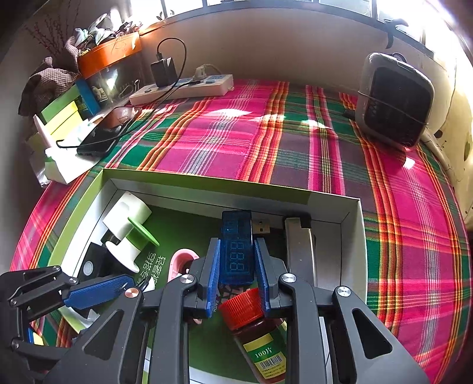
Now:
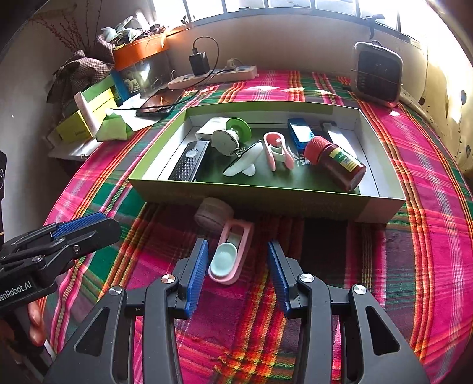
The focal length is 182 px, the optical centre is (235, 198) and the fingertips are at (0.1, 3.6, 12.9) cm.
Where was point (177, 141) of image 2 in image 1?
[94, 217]
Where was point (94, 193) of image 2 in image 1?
[38, 254]
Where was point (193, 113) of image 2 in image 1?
[113, 176]
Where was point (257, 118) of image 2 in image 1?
[186, 194]
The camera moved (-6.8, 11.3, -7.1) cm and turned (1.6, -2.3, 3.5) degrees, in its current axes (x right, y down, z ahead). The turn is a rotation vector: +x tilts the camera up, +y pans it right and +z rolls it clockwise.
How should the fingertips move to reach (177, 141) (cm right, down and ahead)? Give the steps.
Same point in image 1: (94, 217)
Lens distortion: too large to triangulate
Depth by eye: about 22.9 cm
Right of the camera: about -7.8 cm
Down from the camera: about -7.7 cm
From the fingertips = (right, down, depth) - fingertips = (-7.8, -7.7, 22.9) - (0.1, 3.6, 12.9) = (-7.9, -11.3, 10.0) cm
Between the fingers? no
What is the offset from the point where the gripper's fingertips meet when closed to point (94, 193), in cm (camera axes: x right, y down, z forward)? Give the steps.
Same point in image 1: (38, 254)
Lens distortion: too large to triangulate
Depth by eye: about 21.7 cm
Right of the camera: about -21.6 cm
Down from the camera: about -0.7 cm
From the fingertips = (right, down, depth) - fingertips = (-21.6, -0.7, 21.7) - (0.1, 3.6, 12.9) = (-21.7, -4.3, 8.8) cm
Between the fingers? no
